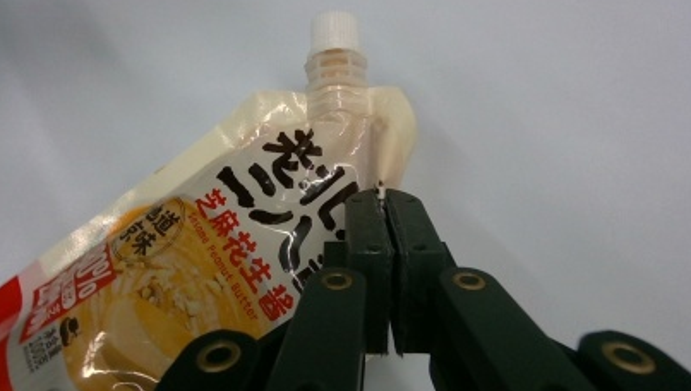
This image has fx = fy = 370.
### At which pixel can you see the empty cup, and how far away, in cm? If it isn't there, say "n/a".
n/a

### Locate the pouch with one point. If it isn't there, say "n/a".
198,275

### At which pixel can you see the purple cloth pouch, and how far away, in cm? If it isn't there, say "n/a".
n/a

